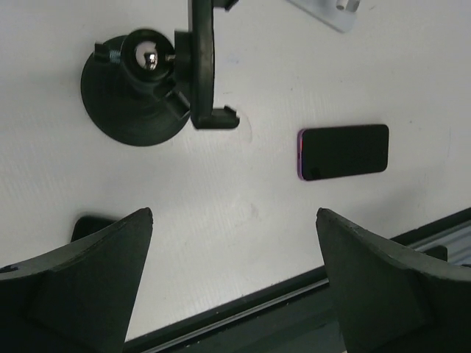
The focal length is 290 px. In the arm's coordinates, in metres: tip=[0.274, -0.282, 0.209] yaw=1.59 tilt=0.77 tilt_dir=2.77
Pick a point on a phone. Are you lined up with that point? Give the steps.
Phone: at (344, 151)
Spot straight below the gripper: (175, 166)
Gap right in the image ≈ 0.228 m
Gap up in the image ≈ 0.012 m
Image right, in the arm's axes = (cos(yaw), sin(yaw)) = (cos(1.59), sin(1.59)) = (-0.019, 1.000)
Image up, in the arm's axes = (-sin(yaw), cos(yaw)) = (-1.000, -0.019)
Move = gap right × image right + gap up × image up = 0.228 × (-0.019, 1.000) + 0.012 × (-1.000, -0.019) = (-0.016, 0.228) m
Target = tip + move = (0.274, -0.282) + (-0.016, 0.228) = (0.258, -0.054) m
Distance to move = √((-0.016)² + 0.228²) = 0.229 m
Lined up (within 0.02 m)? 0.229 ≥ 0.02, so no
